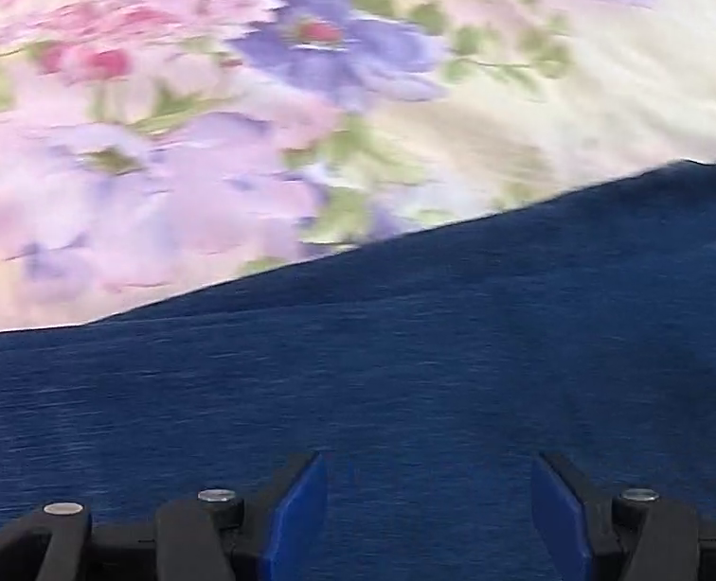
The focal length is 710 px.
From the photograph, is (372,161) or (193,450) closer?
(193,450)

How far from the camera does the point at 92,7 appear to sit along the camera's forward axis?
1.134 ft

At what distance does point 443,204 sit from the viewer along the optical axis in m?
0.300

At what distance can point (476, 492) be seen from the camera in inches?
8.66

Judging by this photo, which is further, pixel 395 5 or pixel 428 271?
pixel 395 5

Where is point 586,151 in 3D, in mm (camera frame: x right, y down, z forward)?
(110, -68, 325)

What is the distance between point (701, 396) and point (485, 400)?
8.6cm

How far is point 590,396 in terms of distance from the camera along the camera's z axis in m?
0.241

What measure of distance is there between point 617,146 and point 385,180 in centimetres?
12.2

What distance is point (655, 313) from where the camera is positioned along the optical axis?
26.5 centimetres

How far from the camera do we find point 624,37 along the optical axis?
0.378 m

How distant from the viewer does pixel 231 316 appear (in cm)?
25.3

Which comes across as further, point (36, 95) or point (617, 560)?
point (36, 95)

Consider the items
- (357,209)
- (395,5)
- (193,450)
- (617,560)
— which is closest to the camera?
(617,560)

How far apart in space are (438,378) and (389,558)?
6.7 cm

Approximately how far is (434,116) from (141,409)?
0.192 metres

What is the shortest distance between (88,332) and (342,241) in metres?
0.107

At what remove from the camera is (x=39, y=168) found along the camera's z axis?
0.939 feet

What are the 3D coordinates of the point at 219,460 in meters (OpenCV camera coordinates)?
(-0.045, 0.054, 0.220)

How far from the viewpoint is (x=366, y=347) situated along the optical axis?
9.92 inches

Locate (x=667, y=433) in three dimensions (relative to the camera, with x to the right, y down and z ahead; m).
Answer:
(0.111, 0.052, 0.234)

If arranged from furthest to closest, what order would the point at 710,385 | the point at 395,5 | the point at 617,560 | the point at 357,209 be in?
the point at 395,5 > the point at 357,209 > the point at 710,385 > the point at 617,560

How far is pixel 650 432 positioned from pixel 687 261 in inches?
3.47
